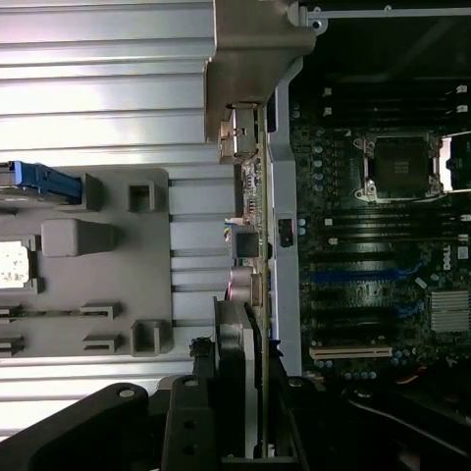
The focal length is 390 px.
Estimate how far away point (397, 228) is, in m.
0.419
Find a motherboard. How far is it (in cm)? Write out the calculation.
Position in the image: (413, 203)
Endpoints: (409, 88), (412, 378)
Apparent span = √((412 - 409)² + (378 - 88)²) = 290 px
Actual span ≈ 30.7 cm
Distance from the camera = focal length × actual span / apparent span = 390 × 30.7 / 290 = 41.3 cm
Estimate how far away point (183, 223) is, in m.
0.439
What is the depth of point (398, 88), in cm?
41.5
